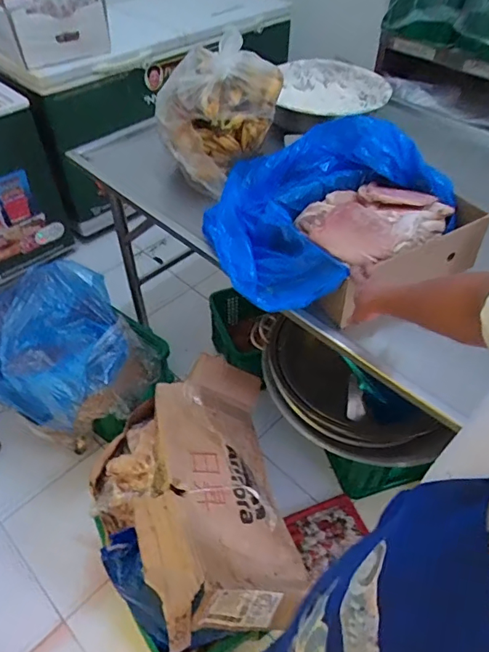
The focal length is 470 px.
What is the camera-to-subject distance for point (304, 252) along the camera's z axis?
3.326 feet

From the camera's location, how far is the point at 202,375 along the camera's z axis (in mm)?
1358

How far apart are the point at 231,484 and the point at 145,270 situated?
4.369 ft

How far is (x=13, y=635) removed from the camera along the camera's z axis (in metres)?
1.338

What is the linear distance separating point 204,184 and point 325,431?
0.759m

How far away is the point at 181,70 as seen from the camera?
1280 mm

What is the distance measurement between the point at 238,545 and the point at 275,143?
105.0cm

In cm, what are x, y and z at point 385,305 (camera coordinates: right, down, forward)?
(22.4, -3.3, 74.4)

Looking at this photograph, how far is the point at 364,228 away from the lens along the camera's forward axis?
41.54 inches

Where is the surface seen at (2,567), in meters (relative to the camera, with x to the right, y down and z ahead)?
(-0.744, 0.743, 1.442)

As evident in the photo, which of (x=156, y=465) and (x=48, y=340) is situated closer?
(x=156, y=465)

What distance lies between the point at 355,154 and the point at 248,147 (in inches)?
11.43

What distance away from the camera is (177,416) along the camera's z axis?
1.228 metres

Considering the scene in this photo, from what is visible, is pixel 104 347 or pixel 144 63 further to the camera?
pixel 144 63

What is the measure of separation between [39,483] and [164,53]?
1.722 metres

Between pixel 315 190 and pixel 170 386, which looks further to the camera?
pixel 170 386

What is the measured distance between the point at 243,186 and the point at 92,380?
699mm

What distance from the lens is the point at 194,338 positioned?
2.065 meters

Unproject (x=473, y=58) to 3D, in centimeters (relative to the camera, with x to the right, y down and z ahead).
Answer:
(85.8, -99.8, 175.5)

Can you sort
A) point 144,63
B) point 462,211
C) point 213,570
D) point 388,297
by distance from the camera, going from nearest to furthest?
point 388,297
point 213,570
point 462,211
point 144,63

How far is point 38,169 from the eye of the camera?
6.205ft

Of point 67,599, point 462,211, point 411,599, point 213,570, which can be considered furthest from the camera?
point 67,599

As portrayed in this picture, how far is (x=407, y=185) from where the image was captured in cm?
116.1
